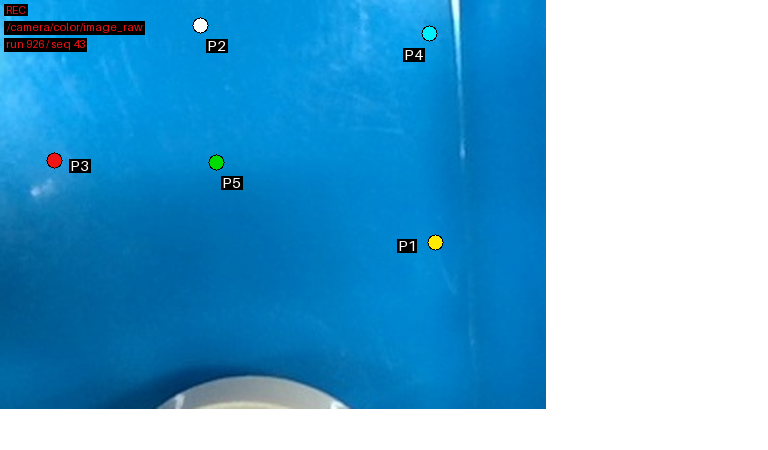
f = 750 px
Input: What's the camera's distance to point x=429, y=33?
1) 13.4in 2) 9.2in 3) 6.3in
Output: 3
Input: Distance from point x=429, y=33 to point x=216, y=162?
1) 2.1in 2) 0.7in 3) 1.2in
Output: 1
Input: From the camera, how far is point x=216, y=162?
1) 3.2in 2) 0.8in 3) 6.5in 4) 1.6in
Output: 3
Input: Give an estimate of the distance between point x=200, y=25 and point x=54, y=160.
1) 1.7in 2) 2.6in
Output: 1
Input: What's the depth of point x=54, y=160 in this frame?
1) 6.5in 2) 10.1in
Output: 1
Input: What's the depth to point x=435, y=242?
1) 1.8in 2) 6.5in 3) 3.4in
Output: 2
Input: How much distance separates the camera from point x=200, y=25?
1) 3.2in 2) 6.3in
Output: 2
